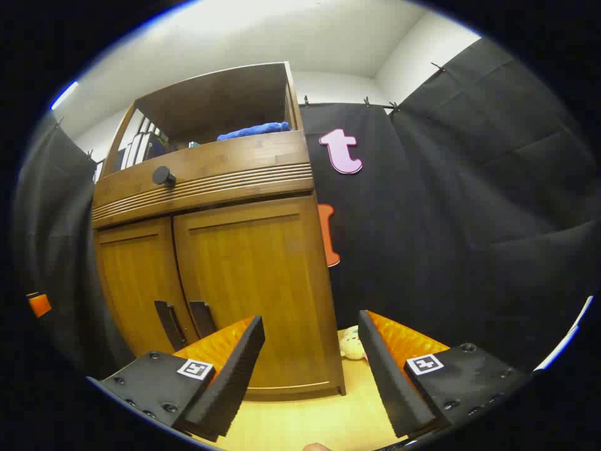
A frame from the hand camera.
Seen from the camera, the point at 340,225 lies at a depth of 94.9 centimeters.
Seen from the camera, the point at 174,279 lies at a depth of 30.7 centimeters.
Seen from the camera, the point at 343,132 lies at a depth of 100.8 centimeters.
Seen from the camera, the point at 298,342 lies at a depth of 32.0 centimeters.
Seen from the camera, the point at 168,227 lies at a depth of 31.8 centimeters.
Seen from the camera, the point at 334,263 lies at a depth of 92.8 centimeters.
